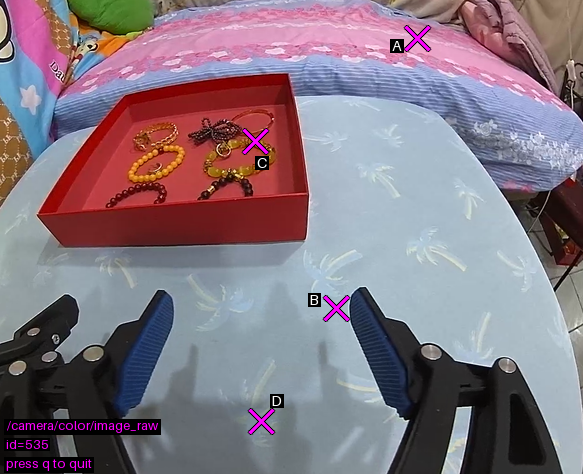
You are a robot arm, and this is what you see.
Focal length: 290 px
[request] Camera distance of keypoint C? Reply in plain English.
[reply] The estimated depth of keypoint C from the camera is 0.304m.
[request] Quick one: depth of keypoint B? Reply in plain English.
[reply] The camera is separated from keypoint B by 0.195m.
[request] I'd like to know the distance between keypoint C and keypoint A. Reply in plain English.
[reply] Straight-line distance, keypoint C to keypoint A: 0.658m.
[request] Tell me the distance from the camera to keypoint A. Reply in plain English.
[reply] In this image, the depth of keypoint A is roughly 0.603m.
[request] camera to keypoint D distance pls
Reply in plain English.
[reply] The depth at keypoint D is 0.149m.
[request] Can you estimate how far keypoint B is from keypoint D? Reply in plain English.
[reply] Taking depth into account, keypoint D and keypoint B are 0.090m apart.
